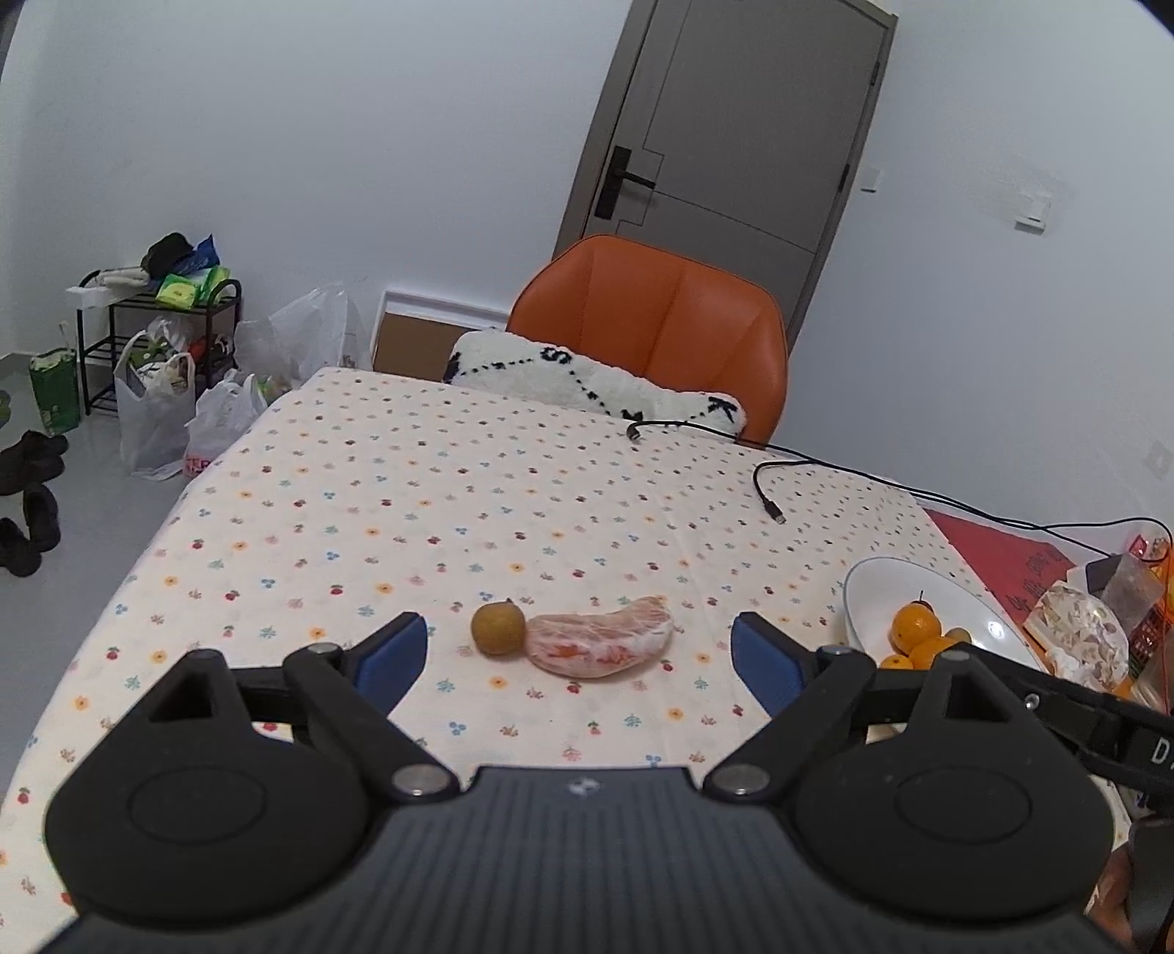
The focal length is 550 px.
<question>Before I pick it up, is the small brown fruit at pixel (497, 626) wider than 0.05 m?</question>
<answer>no</answer>
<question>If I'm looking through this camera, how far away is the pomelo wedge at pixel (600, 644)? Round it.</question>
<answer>25 cm</answer>
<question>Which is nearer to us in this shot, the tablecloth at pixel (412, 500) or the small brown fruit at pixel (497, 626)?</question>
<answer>the small brown fruit</answer>
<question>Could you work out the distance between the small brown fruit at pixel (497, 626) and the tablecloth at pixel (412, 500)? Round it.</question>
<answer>13 cm</answer>
